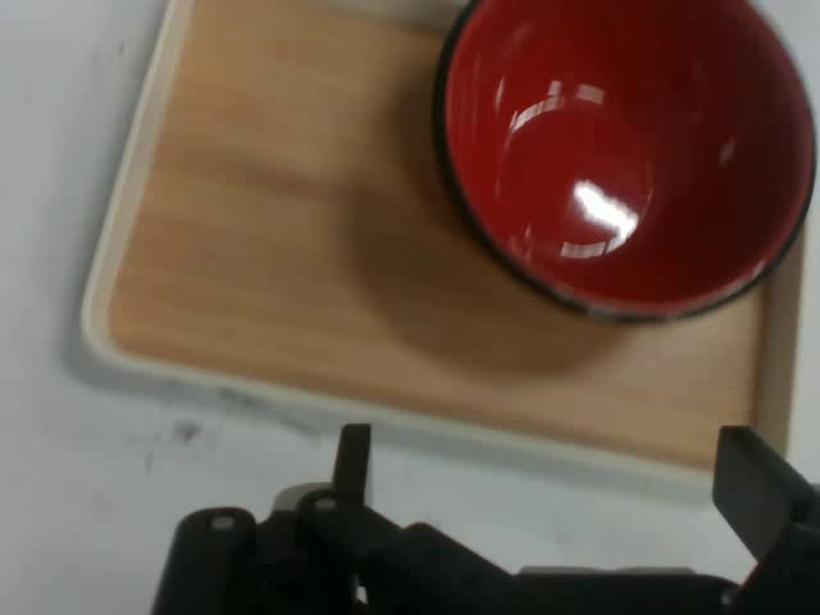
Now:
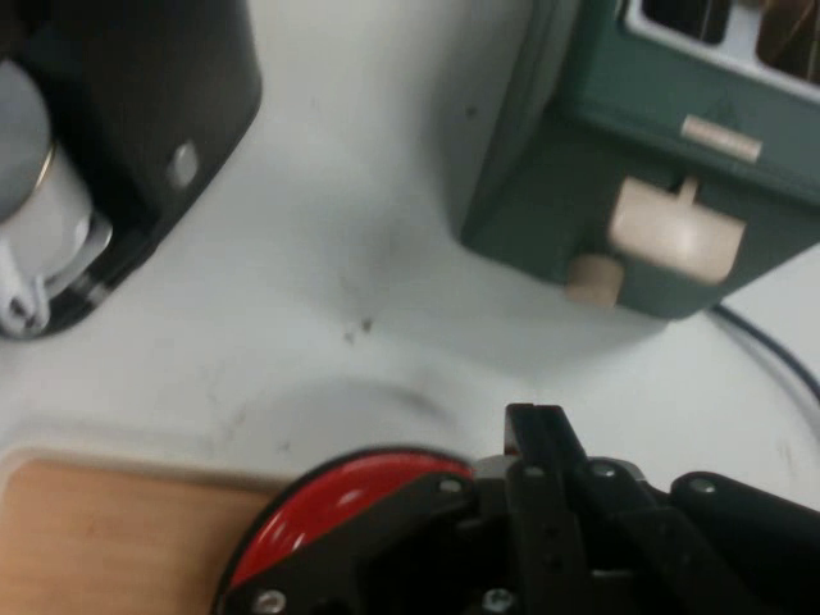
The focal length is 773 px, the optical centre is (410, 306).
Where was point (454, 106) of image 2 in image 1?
out of view
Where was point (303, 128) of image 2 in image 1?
out of view
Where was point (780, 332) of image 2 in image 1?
out of view
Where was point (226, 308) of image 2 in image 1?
out of view
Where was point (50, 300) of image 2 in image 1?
out of view
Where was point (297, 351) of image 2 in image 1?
out of view
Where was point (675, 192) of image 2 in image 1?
out of view
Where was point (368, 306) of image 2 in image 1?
out of view
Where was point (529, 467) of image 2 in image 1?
on the gripper
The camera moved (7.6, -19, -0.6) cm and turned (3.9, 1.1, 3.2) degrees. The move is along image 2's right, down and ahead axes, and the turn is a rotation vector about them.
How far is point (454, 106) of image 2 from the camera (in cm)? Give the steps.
In image 1: out of view, so can't triangulate
Depth by eye ~ 45.8 cm
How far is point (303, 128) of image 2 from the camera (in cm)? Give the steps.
In image 1: out of view, so can't triangulate
Depth by eye ~ 44.0 cm
